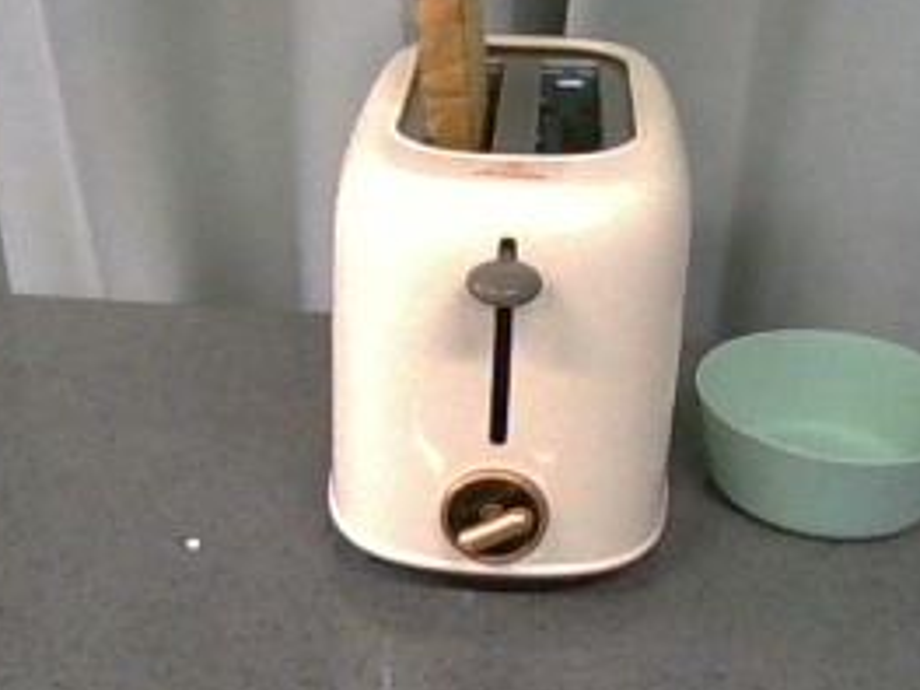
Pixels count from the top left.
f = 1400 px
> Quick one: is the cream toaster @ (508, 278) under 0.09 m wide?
no
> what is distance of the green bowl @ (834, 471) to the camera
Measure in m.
0.552 m
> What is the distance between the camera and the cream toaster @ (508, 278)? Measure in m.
0.450 m
